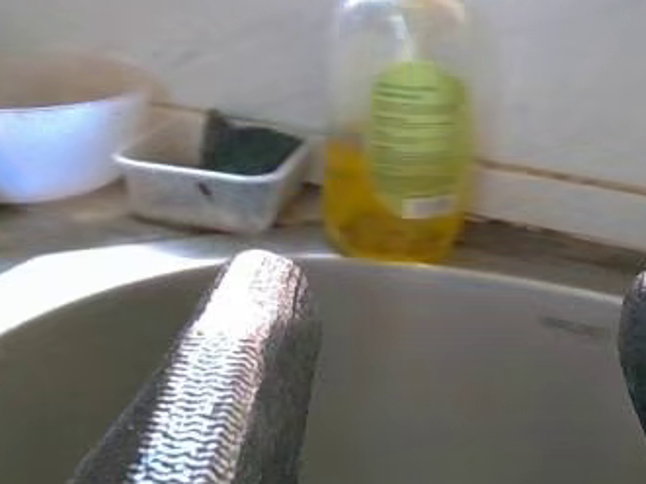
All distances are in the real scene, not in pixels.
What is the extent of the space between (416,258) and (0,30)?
305 millimetres

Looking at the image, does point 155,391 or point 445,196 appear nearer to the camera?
point 155,391

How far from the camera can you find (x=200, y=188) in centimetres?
38.4

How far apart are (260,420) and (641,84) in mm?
351

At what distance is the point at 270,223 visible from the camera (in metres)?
0.398

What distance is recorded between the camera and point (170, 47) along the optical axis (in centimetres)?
46.1

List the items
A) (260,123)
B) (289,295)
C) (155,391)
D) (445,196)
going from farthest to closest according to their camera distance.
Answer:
1. (260,123)
2. (445,196)
3. (289,295)
4. (155,391)

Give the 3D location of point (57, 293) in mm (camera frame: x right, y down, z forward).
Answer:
(-108, 21, 339)

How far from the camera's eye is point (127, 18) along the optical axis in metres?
0.466

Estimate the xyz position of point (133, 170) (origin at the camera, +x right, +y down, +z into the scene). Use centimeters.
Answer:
(-9.0, -3.5, 39.2)

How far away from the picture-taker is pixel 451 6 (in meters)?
0.338

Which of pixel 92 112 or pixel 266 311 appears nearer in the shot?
pixel 266 311

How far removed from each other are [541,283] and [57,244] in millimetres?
226

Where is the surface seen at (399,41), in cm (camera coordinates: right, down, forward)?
(3.3, -8.7, 34.2)

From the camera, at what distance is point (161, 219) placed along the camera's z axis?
0.404m

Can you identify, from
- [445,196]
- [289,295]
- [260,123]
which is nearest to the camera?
[289,295]

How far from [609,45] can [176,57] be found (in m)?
0.241

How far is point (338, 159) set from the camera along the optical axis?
0.379 m

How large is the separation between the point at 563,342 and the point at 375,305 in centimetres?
9.1

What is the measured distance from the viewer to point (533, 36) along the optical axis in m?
0.382

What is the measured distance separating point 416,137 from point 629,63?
115mm

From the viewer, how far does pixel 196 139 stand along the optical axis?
45.8 centimetres
